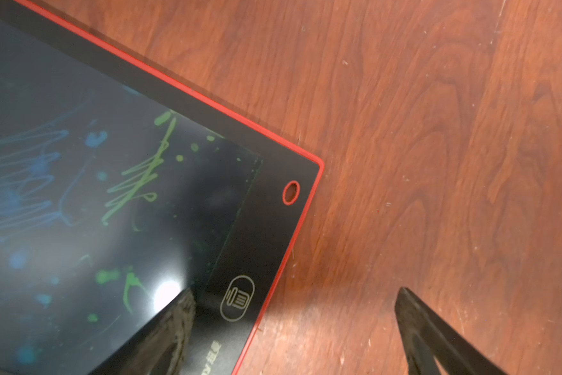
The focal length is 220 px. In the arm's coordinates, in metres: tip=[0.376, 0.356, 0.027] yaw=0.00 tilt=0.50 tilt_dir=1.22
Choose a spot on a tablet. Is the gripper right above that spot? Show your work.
Tablet: at (156, 196)
Spot straight below the gripper: (296, 290)
Offset right in the picture ≈ -0.062 m
Offset up in the picture ≈ 0.043 m
Picture right, in the arm's axes = (cos(yaw), sin(yaw)) = (cos(0.00), sin(0.00)) = (1.000, 0.000)
Picture up, in the arm's axes = (-sin(yaw), cos(yaw)) = (0.000, 1.000)
Move = offset right · picture right + offset up · picture up = -0.062 · (1.000, 0.000) + 0.043 · (0.000, 1.000) = (-0.062, 0.043) m
New position = tip + move = (0.376, 0.356) + (-0.062, 0.043) = (0.314, 0.399) m
Distance to move = √((-0.062)² + 0.043²) = 0.075 m
Lined up (within 0.02 m)? 0.075 ≥ 0.02, so no
